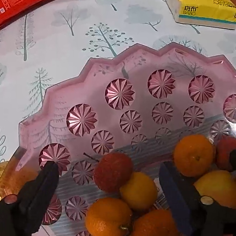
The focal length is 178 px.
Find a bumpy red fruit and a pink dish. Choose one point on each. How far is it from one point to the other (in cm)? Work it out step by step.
Bumpy red fruit: at (113, 172), depth ≈ 14.0 cm
Pink dish: at (78, 87), depth ≈ 15.1 cm
Gap across the image ≈ 7.6 cm
Depth gap = 15.1 - 14.0 = 1.1 cm
Total distance = sqrt(gap across the image^2 + depth gap^2) = sqrt(7.6^2 + 1.1^2) = 7.7 cm
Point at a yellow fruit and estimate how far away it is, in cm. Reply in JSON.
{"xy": [138, 195], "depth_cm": 13.5}
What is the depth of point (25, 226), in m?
0.06
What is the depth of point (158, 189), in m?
0.16
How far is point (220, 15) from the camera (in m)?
0.23
